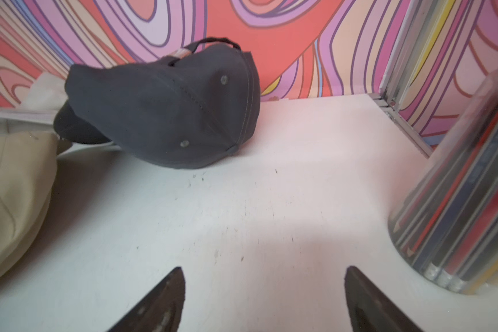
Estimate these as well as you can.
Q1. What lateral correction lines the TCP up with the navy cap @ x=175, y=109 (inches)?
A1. left 3.3

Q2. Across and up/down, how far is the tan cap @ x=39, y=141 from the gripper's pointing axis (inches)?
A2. left 8.1, up 1.2

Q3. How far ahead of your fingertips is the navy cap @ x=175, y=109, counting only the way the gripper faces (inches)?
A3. 4.4

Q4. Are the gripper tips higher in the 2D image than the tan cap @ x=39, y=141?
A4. no

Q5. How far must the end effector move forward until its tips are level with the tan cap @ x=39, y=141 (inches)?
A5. 3.9

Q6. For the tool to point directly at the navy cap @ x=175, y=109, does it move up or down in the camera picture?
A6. up

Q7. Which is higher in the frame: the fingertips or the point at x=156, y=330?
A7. the fingertips

